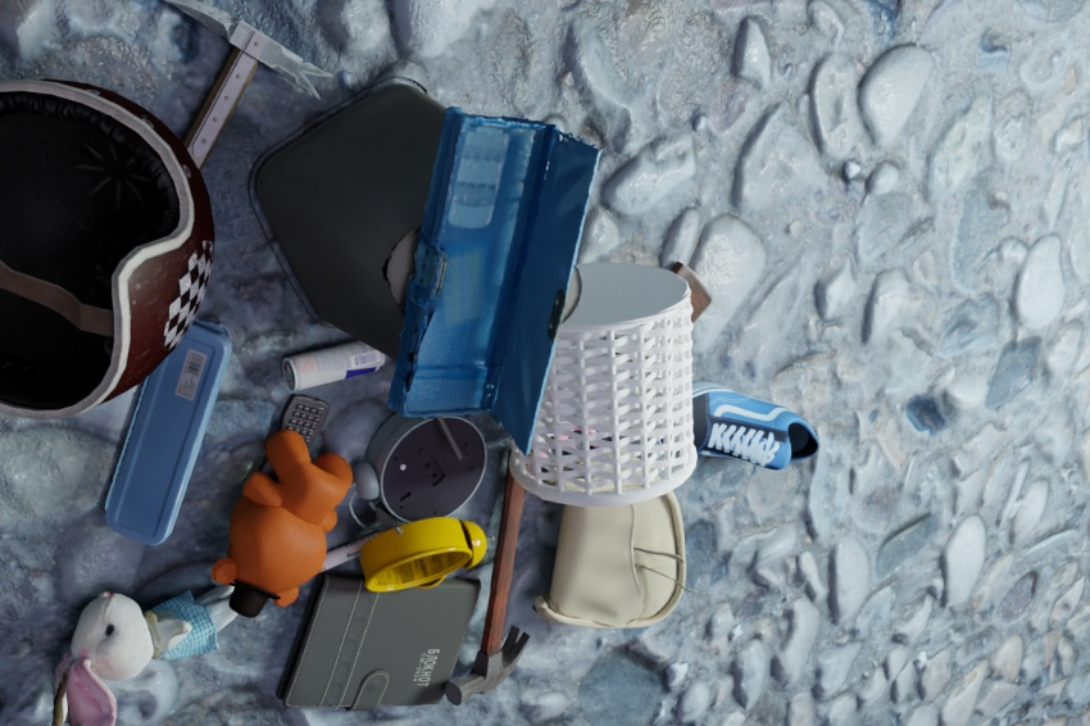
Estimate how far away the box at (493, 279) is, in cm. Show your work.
Opposite edges: (526, 121), (458, 413)
Real size ≈ 21.5 cm
Apparent size = √((526 − 458)² + (413 − 121)²) = 300 px
Focal length ≈ 1180 px
Depth = focal length × real size ÷ apparent size = 1180 × 21.5 ÷ 300 = 84.6 cm
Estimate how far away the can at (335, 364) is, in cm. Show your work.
Opposite edges: (286, 377), (383, 353)
Real size ≈ 9.4 cm
Apparent size = √((383 − 286)² + (377 − 353)²) = 100 px
Depth = focal length × real size ÷ apparent size = 1180 × 9.4 ÷ 100 = 110.9 cm
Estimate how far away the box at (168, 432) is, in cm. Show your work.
Opposite edges: (199, 319), (128, 537)
Real size ≈ 20.8 cm
Apparent size = √((199 − 128)² + (537 − 319)²) = 229 px
Depth = focal length × real size ÷ apparent size = 1180 × 20.8 ÷ 229 = 107.2 cm
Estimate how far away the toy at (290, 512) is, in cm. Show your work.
Opposite edges: (300, 435), (239, 615)
Real size ≈ 17.9 cm
Apparent size = √((300 − 239)² + (615 − 435)²) = 190 px
Depth = focal length × real size ÷ apparent size = 1180 × 17.9 ÷ 190 = 111.2 cm
